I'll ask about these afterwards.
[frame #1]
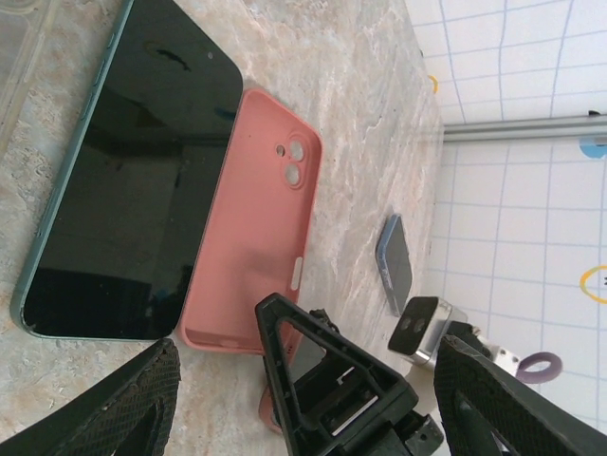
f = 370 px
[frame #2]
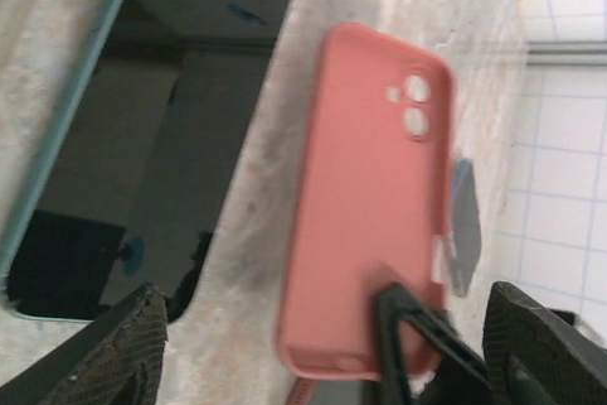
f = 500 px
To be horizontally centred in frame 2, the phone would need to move right.
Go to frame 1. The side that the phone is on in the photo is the left.
